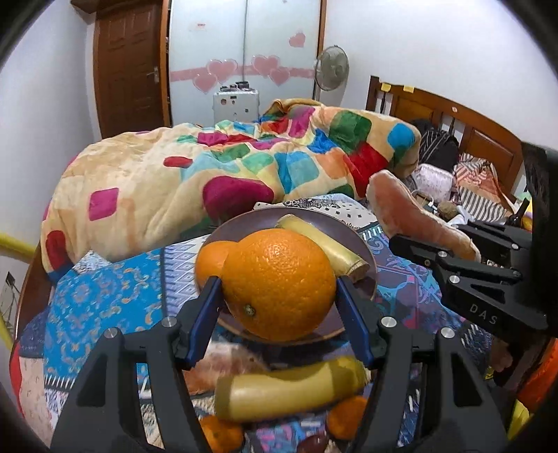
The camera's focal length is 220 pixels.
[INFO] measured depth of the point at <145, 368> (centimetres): 13.2
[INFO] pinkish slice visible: yes
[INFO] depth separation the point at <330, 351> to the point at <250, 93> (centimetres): 124.8
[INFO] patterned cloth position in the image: <104, 289>
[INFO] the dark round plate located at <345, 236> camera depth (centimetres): 25.9
